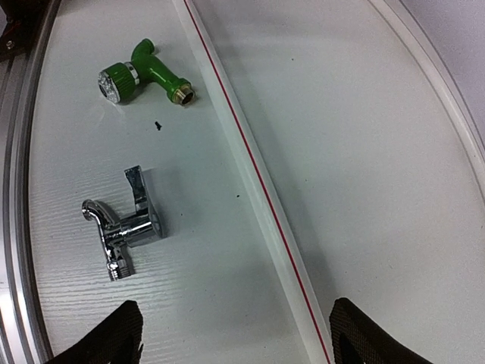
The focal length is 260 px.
Query: Hit the green faucet located at column 118, row 81 sideways toward the nearest side edge of the frame. Which way is that, left or right?
Result: left
Query: To tow the green faucet located at column 118, row 81 further from the centre of the photo, which side of it should the rope be tied to, left or right?
Result: left
